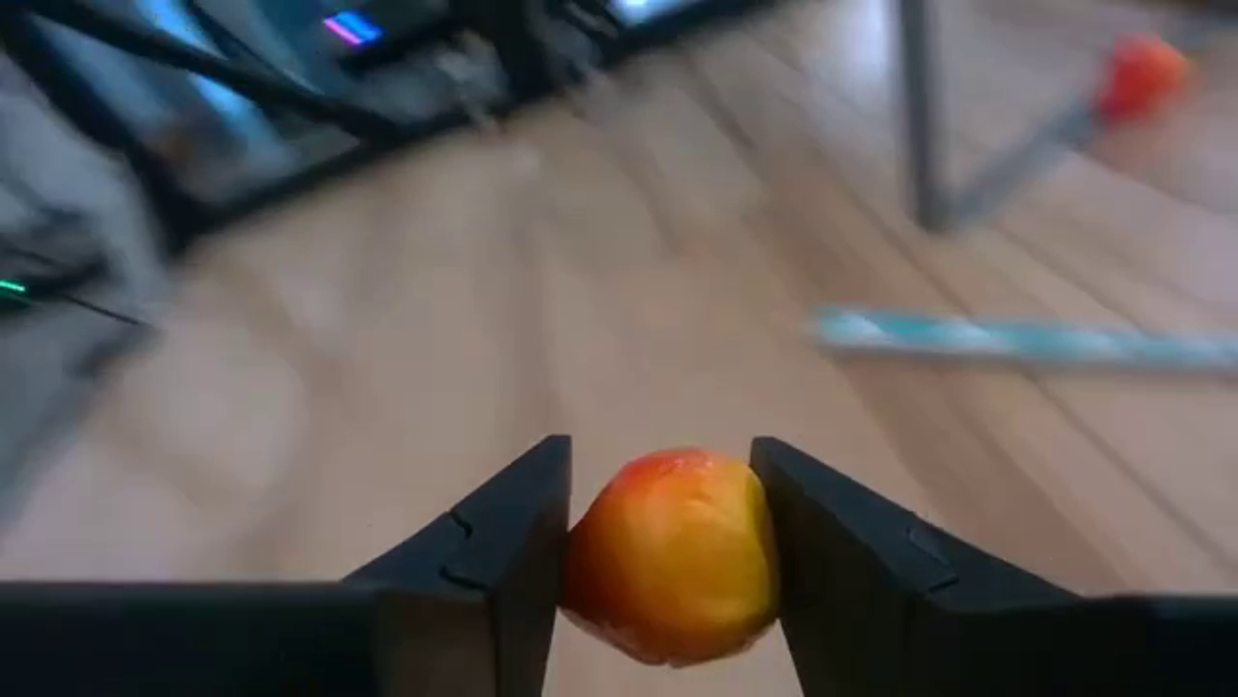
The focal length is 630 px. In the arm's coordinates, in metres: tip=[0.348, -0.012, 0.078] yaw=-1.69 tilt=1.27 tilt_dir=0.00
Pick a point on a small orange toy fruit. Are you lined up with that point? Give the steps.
Small orange toy fruit: at (1149, 66)
Where the gripper would land, going straight down: (769, 676)
Gap right in the picture ≈ 0.208 m
Gap up in the picture ≈ 0.210 m
Picture right, in the arm's axes = (cos(yaw), sin(yaw)) = (cos(-1.69), sin(-1.69)) = (-0.119, -0.993)
Picture up, in the arm's axes = (-sin(yaw), cos(yaw)) = (0.993, -0.119)
Move = gap right × picture right + gap up × picture up = 0.208 × (-0.119, -0.993) + 0.210 × (0.993, -0.119) = (0.184, -0.232) m
New position = tip + move = (0.348, -0.012) + (0.184, -0.232) = (0.532, -0.244) m
Distance to move = √(0.184² + (-0.232)²) = 0.296 m
Lined up (within 0.02 m)? 0.296 ≥ 0.02, so no
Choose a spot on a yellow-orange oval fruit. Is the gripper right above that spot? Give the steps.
Yellow-orange oval fruit: at (672, 552)
Where the gripper would land, going straight down: (769, 676)
Gap right in the picture ≈ 0.001 m
Gap up in the picture ≈ -0.023 m (as if seen from straight overhead; perspective puts the point's pixel above the landing spot)
Picture right, in the arm's axes = (cos(yaw), sin(yaw)) = (cos(-1.69), sin(-1.69)) = (-0.119, -0.993)
Picture up, in the arm's axes = (-sin(yaw), cos(yaw)) = (0.993, -0.119)
Move = gap right × picture right + gap up × picture up = 0.001 × (-0.119, -0.993) + (-0.023) × (0.993, -0.119) = (-0.023, 0.002) m
New position = tip + move = (0.348, -0.012) + (-0.023, 0.002) = (0.325, -0.010) m
Distance to move = √((-0.023)² + 0.002²) = 0.023 m
Lined up (within 0.02 m)? 0.023 ≥ 0.02, so no
